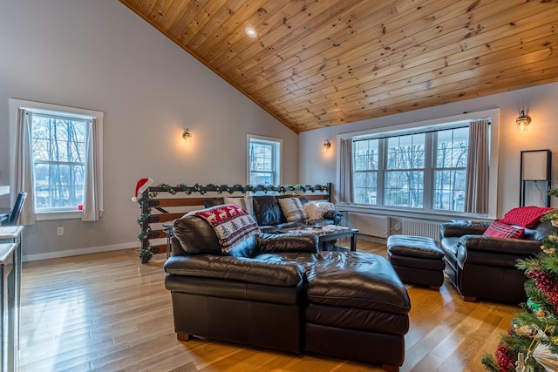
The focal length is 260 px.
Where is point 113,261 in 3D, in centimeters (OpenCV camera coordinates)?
(-233, 107, 374)

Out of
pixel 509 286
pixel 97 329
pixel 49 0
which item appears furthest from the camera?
pixel 49 0

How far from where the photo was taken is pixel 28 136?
12.0ft

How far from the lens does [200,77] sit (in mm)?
5230

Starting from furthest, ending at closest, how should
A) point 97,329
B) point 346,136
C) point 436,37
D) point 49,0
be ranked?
1. point 346,136
2. point 49,0
3. point 436,37
4. point 97,329

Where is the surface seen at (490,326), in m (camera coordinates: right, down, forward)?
(1.71, 1.13, 2.14)

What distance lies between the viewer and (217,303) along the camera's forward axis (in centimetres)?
181

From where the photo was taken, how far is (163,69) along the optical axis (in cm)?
481

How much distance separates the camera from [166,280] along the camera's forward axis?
6.29ft

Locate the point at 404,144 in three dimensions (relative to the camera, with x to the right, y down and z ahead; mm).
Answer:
(2328, -773, 4895)

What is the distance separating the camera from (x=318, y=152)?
629cm

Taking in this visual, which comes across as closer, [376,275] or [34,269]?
[376,275]

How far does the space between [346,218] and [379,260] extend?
3.55 m

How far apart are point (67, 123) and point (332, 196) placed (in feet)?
16.4

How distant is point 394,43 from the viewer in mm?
3457

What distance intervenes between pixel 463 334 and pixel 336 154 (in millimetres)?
4263

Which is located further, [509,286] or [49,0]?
[49,0]

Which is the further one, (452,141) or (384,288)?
(452,141)

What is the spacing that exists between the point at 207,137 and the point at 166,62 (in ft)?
4.94

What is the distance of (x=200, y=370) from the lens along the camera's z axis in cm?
161

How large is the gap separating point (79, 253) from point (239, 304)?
12.0 feet

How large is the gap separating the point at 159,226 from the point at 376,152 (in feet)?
14.3

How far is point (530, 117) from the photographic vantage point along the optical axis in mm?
3480
